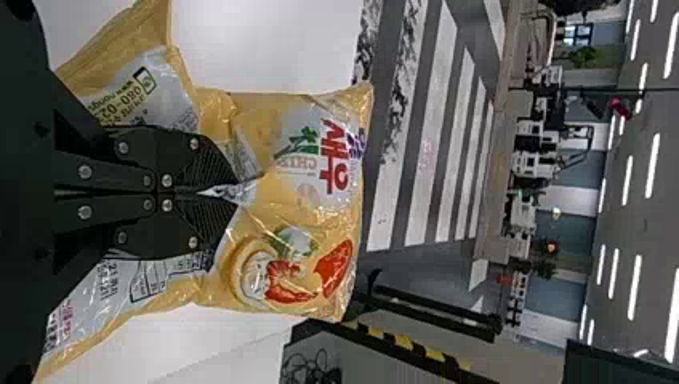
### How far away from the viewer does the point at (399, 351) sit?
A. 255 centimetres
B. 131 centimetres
B.

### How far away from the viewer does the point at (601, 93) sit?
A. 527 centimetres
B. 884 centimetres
A.

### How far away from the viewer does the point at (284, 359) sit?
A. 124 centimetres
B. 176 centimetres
B.

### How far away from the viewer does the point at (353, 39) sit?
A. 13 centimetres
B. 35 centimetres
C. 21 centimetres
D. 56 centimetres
D.

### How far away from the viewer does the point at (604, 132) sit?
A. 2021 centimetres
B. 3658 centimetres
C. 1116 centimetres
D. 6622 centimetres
C.

